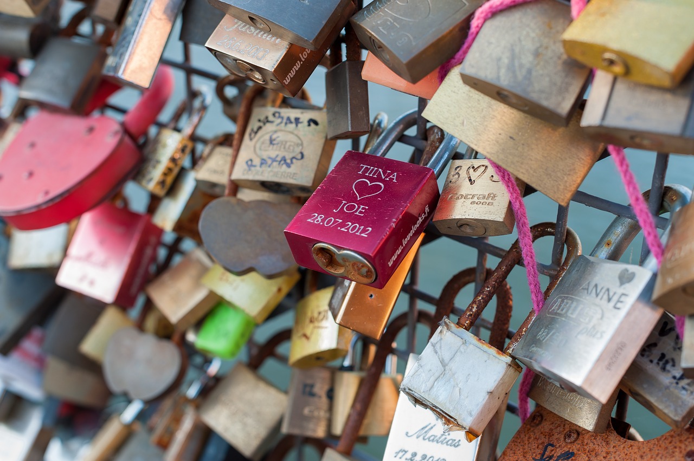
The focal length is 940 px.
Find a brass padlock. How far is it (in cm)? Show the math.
Location: (516, 138)
Edges: (434, 96), (587, 174)
Apparent span = sqrt((587 - 434)^2 + (174 - 96)^2) = 172 px
True span: about 4.6 cm
Distance from the camera = focal length * true span / apparent span = 940 * 4.6 / 172 = 25.1 cm
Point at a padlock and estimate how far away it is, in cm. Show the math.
Location: (471, 357)
Edges: (438, 416), (548, 222)
Apparent span = sqrt((548 - 438)^2 + (416 - 222)^2) = 223 px
True span: about 6.2 cm
Distance from the camera = focal length * true span / apparent span = 940 * 6.2 / 223 = 26.1 cm
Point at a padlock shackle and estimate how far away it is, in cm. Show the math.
Location: (374, 380)
Edges: (338, 452), (407, 313)
Apparent span = sqrt((407 - 338)^2 + (452 - 313)^2) = 155 px
True span: about 5.8 cm
Distance from the camera = focal length * true span / apparent span = 940 * 5.8 / 155 = 35.2 cm
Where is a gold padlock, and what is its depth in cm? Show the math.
Location: (250, 290)
Edges: (200, 282), (286, 294)
Apparent span = sqrt((286 - 200)^2 + (294 - 282)^2) = 87 px
True span: about 3.3 cm
Distance from the camera = focal length * true span / apparent span = 940 * 3.3 / 87 = 35.7 cm
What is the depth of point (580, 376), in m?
0.235
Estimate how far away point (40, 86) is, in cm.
40.8
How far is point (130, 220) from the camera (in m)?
0.443
